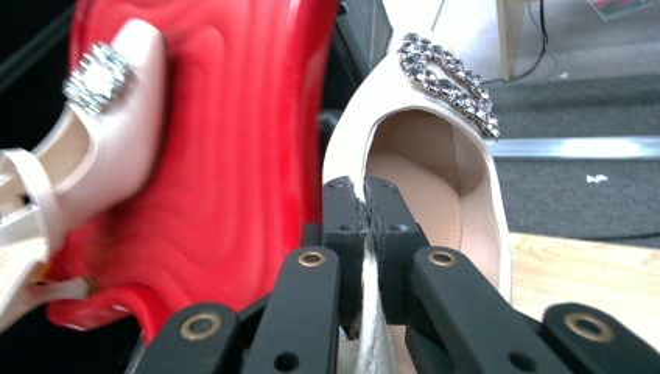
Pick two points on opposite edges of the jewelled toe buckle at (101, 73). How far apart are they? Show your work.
True span ≈ 3.9 cm
Endpoints: (79, 105), (116, 53)
Span in pixels = √((116 − 79)² + (105 − 53)²) = 64 px
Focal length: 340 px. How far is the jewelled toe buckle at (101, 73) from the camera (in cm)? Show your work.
Distance from the camera = focal length × true span / span in pixels = 340 × 3.9 / 64 = 20.7 cm
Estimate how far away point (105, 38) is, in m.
0.29
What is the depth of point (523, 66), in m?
1.49
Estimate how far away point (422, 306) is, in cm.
7.0
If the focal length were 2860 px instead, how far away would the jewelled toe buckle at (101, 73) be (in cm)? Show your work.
Distance from the camera = focal length × true span / span in pixels = 2860 × 3.9 / 64 = 174.3 cm
